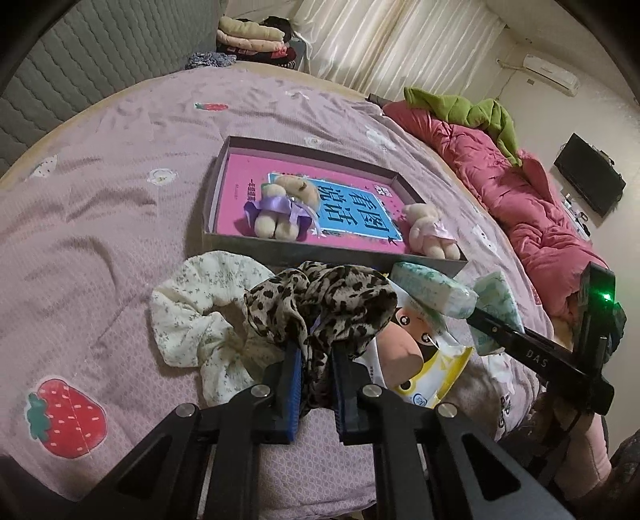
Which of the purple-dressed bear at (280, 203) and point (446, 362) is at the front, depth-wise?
Point (446, 362).
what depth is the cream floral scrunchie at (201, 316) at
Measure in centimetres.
Approximately 14.0 cm.
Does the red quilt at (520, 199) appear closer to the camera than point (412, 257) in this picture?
No.
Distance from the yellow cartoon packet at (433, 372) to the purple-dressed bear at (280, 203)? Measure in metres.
Approximately 0.193 m.
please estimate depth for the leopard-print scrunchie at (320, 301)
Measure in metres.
Approximately 0.113 m.
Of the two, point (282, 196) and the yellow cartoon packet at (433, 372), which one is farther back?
Point (282, 196).
